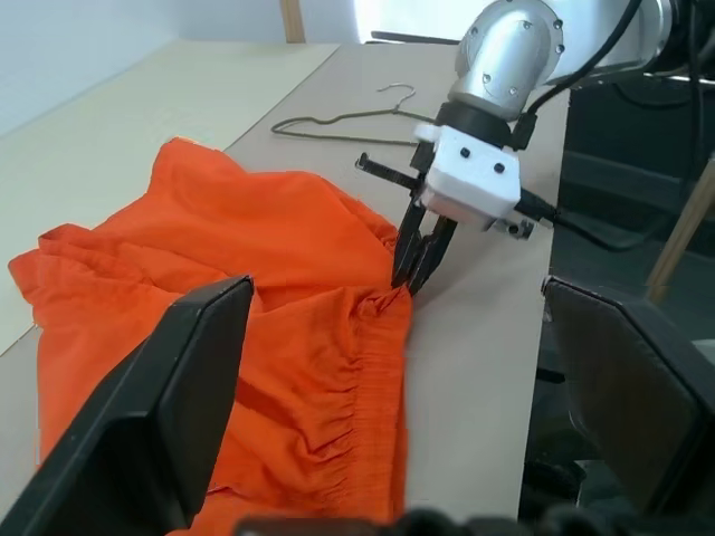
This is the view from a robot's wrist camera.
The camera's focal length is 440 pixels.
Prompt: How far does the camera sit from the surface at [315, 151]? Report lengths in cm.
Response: 51.9 cm

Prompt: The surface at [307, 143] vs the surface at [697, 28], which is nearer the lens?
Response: The surface at [697, 28]

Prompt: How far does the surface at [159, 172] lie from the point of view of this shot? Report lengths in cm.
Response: 46.6 cm

